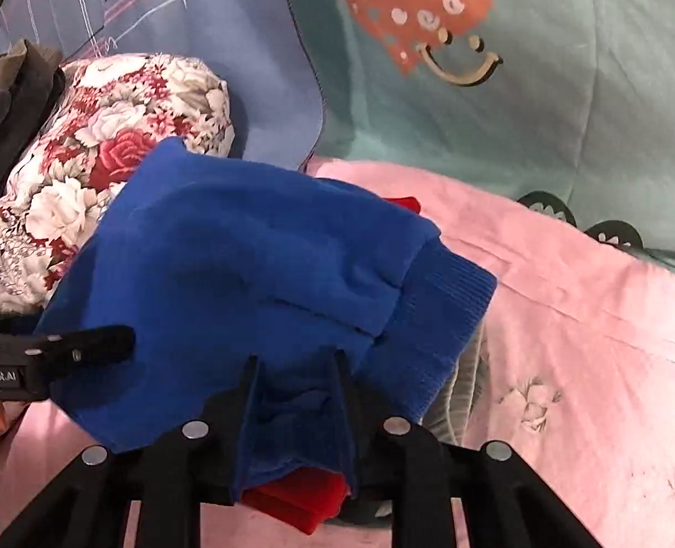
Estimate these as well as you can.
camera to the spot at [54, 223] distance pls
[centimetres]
about 21.4 cm

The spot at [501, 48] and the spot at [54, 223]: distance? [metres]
about 0.411 m

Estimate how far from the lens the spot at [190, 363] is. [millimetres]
about 128 mm

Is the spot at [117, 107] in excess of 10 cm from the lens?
yep

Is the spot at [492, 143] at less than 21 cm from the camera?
nope

